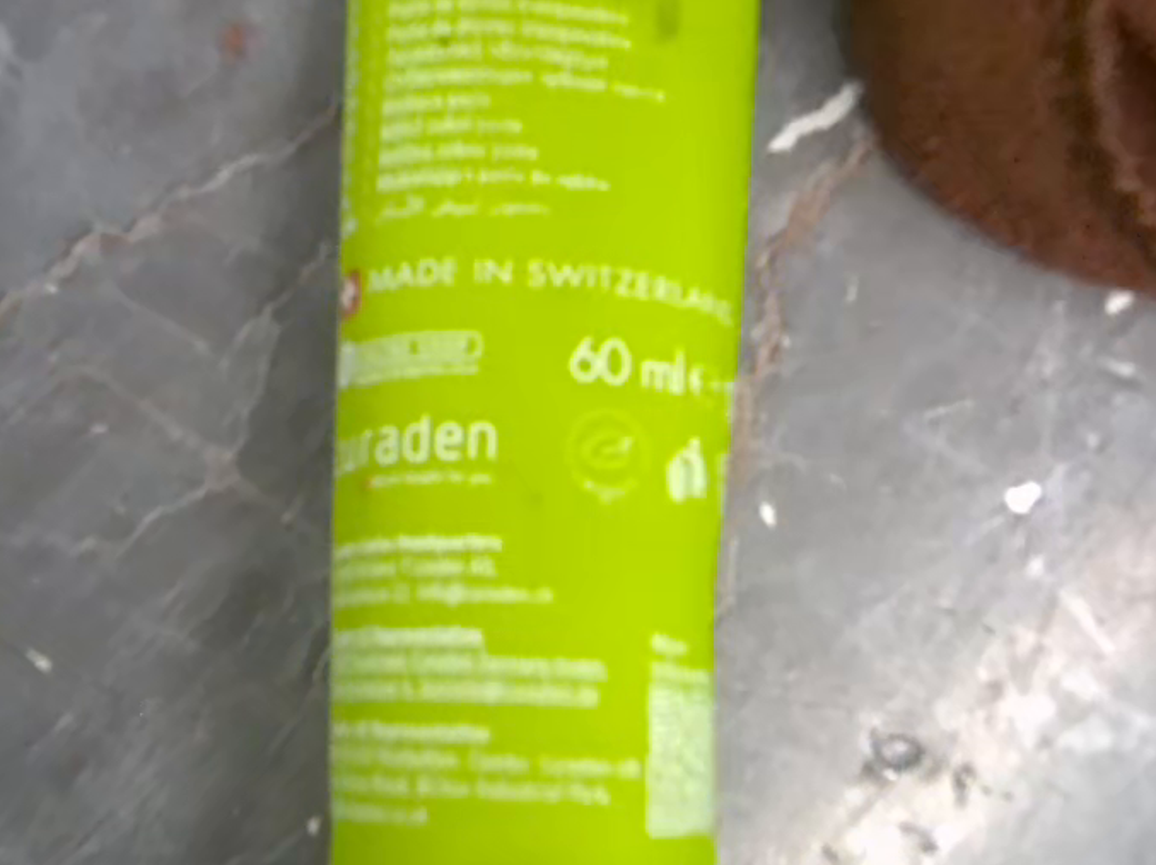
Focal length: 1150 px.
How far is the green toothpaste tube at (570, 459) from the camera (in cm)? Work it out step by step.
Real span ~ 3.1 cm
Opposite edges: (334, 455), (727, 462)
Span in the image = sqrt((727 - 334)**2 + (462 - 455)**2) = 393 px
Depth = focal length * real span / span in the image = 1150 * 3.1 / 393 = 9.1 cm
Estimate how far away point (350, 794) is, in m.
0.084
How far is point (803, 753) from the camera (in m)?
0.112
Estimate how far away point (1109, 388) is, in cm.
11.8
